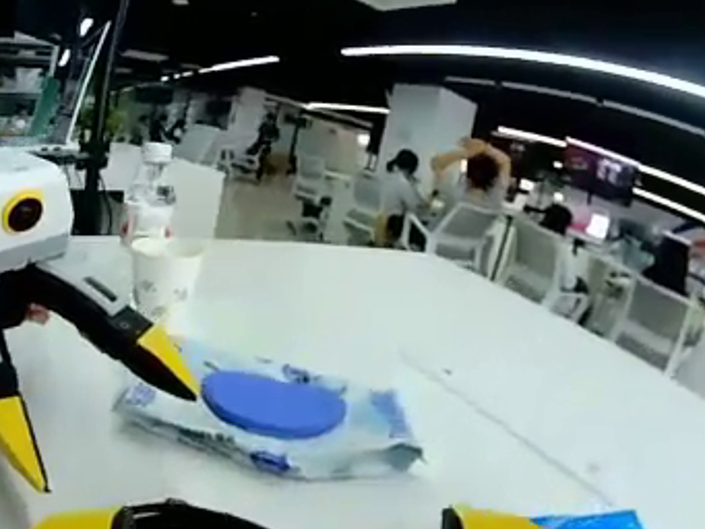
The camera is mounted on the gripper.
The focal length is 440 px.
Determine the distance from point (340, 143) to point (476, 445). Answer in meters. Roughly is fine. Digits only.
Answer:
5.0
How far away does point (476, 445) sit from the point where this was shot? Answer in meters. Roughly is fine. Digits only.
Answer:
0.3
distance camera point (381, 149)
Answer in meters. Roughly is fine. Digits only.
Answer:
5.1
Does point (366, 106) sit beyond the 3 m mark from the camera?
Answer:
yes
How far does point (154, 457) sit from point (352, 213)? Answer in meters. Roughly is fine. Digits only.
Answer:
3.5
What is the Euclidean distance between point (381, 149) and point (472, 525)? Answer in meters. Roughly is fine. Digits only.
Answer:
5.2
